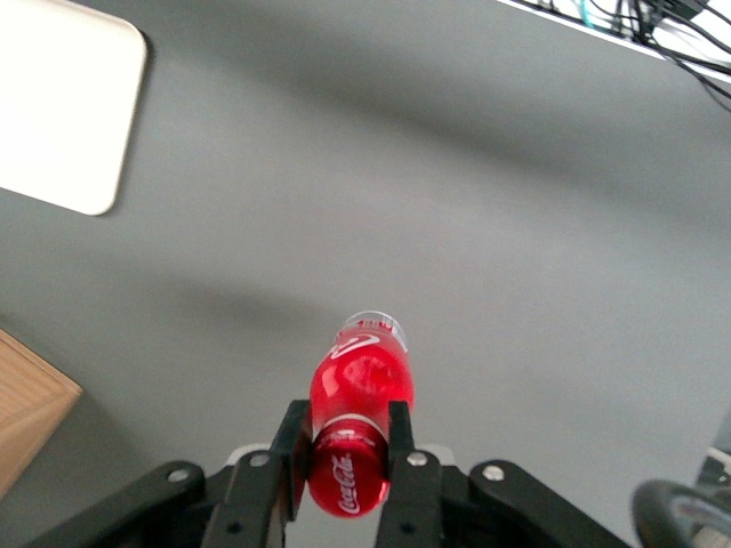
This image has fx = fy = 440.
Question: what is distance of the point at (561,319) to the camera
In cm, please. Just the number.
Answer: 64.6

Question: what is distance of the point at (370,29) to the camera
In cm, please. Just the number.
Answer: 58.5

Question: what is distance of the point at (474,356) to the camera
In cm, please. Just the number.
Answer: 65.5

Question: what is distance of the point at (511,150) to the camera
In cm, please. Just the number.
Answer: 60.9

